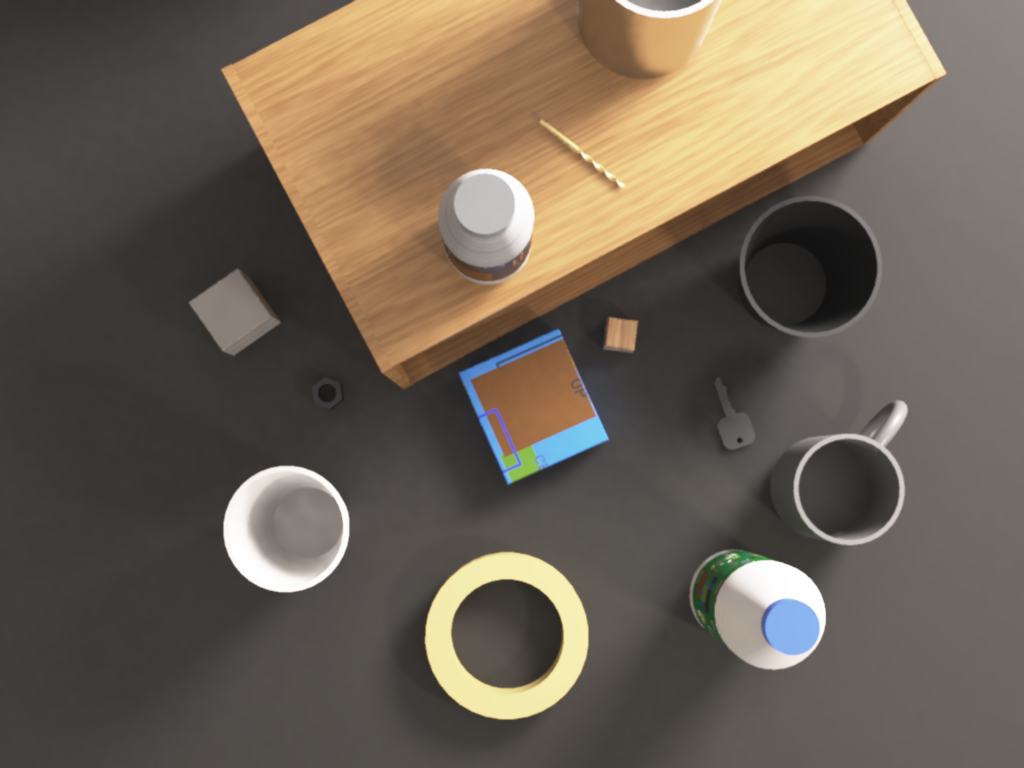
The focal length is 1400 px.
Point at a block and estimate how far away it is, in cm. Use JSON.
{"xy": [620, 335], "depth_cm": 94.1}
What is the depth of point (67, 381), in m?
0.958
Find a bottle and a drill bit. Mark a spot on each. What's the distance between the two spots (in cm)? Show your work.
Bottle: at (758, 608), depth ≈ 78.5 cm
Drill bit: at (578, 151), depth ≈ 79.6 cm
Gap in the image plane ≈ 27.7 cm
Depth gap = 79.6 - 78.5 = 1.1 cm
Total distance = sqrt(gap in the image plane^2 + depth gap^2) = sqrt(27.7^2 + 1.1^2) = 27.7 cm
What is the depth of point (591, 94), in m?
0.801
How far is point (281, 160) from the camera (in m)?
0.797
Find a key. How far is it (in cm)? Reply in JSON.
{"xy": [732, 422], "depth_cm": 95.5}
